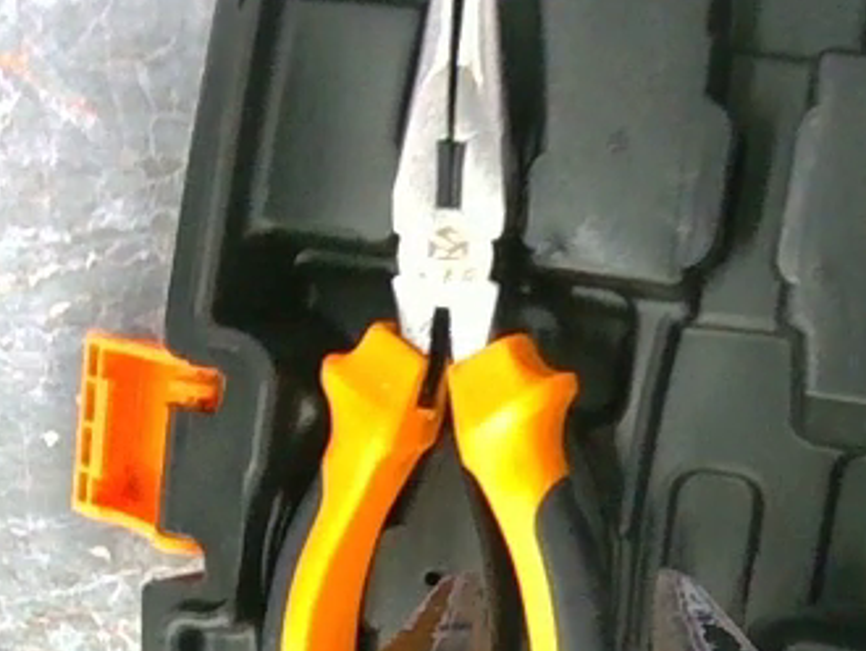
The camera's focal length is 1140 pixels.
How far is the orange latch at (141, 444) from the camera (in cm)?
22.1
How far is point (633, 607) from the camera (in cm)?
20.7
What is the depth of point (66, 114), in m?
0.229
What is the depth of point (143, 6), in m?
0.223
